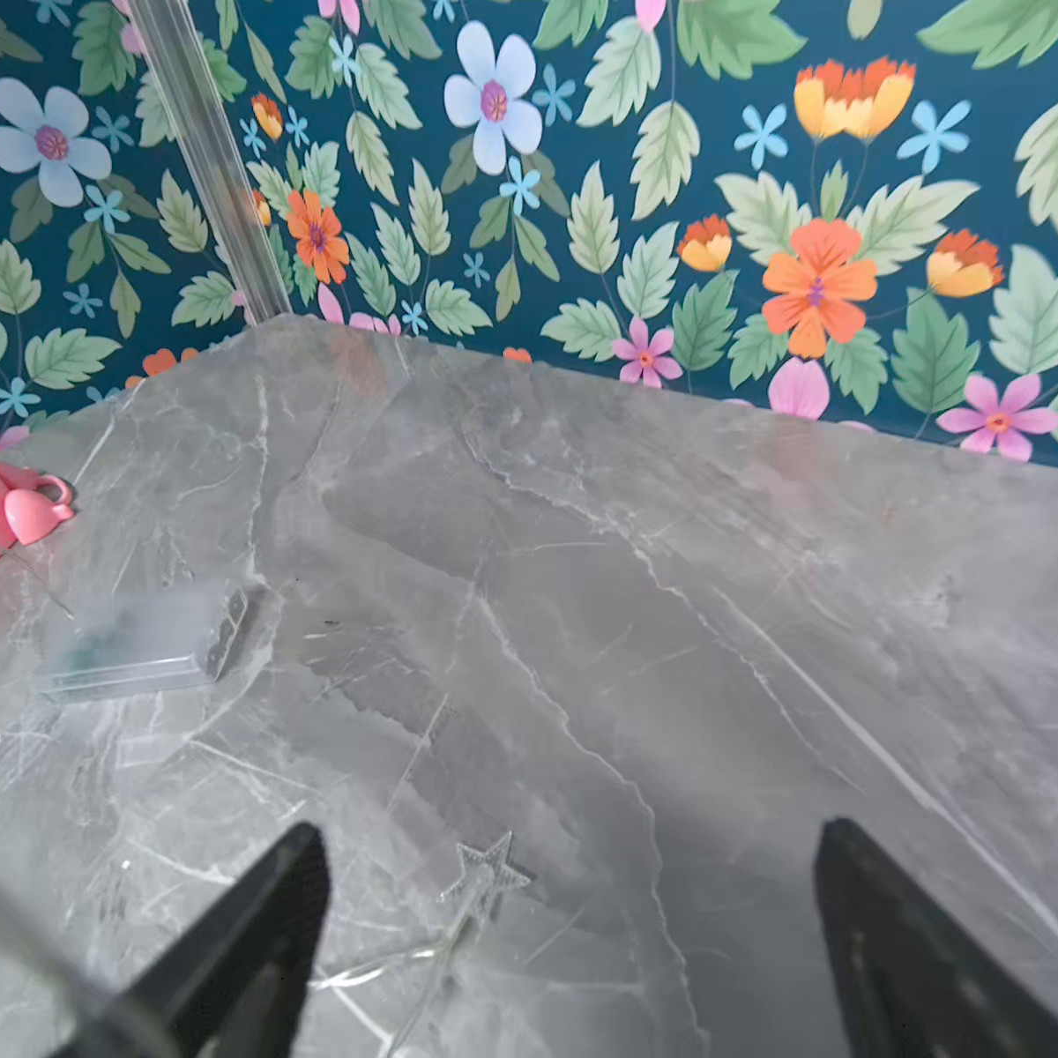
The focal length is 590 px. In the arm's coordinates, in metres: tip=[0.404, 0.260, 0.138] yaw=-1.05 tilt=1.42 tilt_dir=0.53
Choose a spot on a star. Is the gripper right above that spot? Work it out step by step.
Star: at (488, 879)
Where the gripper would land: below the image
Error right in the image ≈ -0.036 m
Error up in the image ≈ 0.053 m
Image right, in the arm's axes = (cos(yaw), sin(yaw)) = (cos(-1.05), sin(-1.05)) = (0.498, -0.867)
Image up, in the arm's axes = (-sin(yaw), cos(yaw)) = (0.867, 0.498)
Move = error right × image right + error up × image up = -0.036 × (0.498, -0.867) + 0.053 × (0.867, 0.498) = (0.028, 0.058) m
Target = tip + move = (0.404, 0.260) + (0.028, 0.058) = (0.432, 0.318) m
Distance to move = √(0.028² + 0.058²) = 0.064 m
Lined up (within 0.02 m)? 0.064 ≥ 0.02, so no
